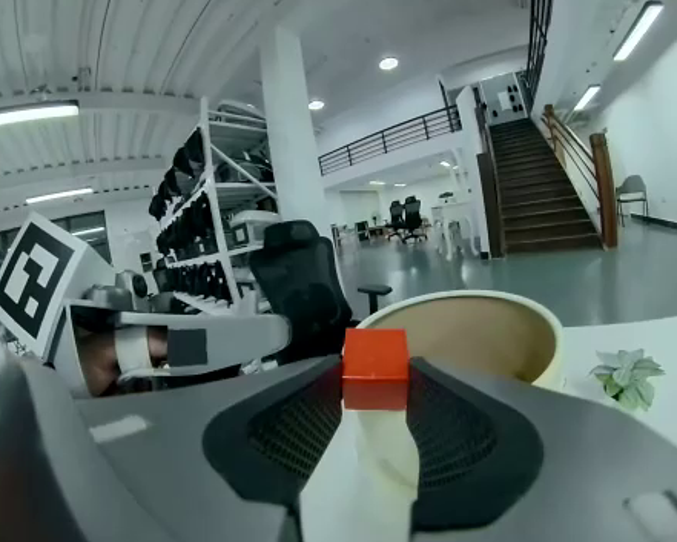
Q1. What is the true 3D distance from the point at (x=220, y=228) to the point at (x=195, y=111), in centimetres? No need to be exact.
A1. 215 centimeters.

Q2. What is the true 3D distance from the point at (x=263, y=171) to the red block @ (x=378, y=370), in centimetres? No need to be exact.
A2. 168 centimeters.

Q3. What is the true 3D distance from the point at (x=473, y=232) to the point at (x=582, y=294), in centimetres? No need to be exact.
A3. 155 centimeters.

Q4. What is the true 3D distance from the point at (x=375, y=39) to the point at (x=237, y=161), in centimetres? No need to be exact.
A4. 533 centimeters.

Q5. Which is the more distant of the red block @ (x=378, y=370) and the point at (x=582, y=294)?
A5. The point at (x=582, y=294).

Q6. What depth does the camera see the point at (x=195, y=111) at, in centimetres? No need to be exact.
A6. 224 centimeters.

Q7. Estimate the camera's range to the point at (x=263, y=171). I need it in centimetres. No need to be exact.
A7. 152 centimeters.

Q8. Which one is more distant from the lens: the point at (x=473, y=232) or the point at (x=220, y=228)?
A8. The point at (x=473, y=232).

